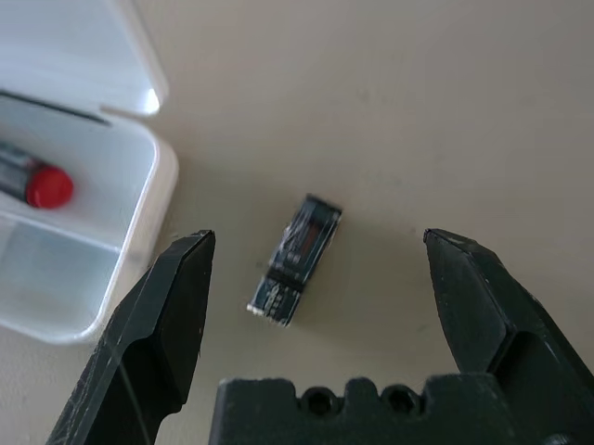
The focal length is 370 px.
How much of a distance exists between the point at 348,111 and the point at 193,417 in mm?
138

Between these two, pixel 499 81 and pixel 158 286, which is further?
pixel 499 81

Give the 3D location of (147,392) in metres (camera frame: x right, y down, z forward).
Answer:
(-0.031, 0.036, 0.078)

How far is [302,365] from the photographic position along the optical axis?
0.139 metres

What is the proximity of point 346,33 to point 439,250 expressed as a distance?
0.108m

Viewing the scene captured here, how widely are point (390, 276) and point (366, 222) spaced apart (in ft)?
0.076

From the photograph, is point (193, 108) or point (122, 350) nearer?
point (122, 350)

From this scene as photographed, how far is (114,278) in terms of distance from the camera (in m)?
0.137

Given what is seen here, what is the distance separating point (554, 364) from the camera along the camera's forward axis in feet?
0.228

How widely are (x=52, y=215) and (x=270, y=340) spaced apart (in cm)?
10.6

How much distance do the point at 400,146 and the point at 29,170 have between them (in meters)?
0.152

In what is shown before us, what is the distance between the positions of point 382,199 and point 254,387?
0.103 m

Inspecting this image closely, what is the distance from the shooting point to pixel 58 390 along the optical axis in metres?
0.147

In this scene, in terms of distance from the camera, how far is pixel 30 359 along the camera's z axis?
0.150 meters

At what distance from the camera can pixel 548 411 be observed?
70 millimetres

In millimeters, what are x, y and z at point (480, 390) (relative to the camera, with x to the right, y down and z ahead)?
(31, 28, 60)

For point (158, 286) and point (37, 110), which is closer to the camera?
point (158, 286)

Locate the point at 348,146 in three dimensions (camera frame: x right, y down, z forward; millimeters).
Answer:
(24, -31, 153)

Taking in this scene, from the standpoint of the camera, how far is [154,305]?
82 mm

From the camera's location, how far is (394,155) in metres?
0.150

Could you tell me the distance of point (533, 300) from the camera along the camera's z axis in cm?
8.3
